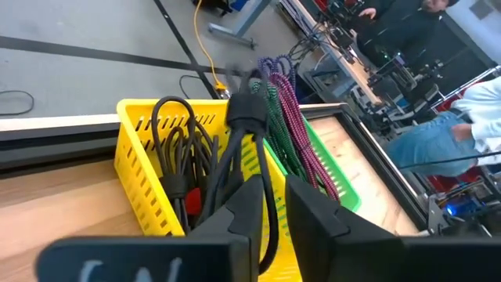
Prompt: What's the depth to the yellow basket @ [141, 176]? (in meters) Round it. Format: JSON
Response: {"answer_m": 0.14}

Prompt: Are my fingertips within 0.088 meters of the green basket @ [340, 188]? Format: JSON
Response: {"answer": false}

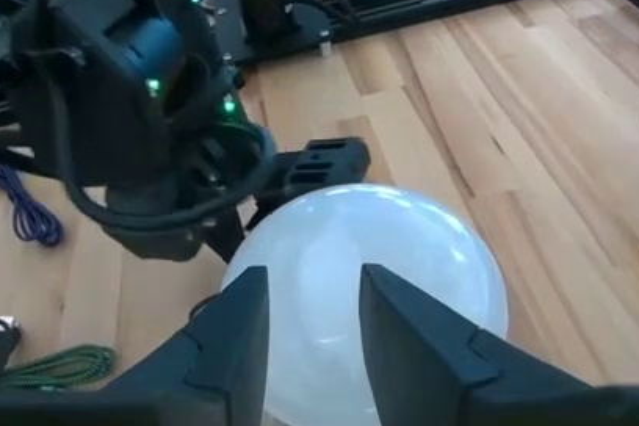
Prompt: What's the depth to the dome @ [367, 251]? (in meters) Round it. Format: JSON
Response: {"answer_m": 0.17}

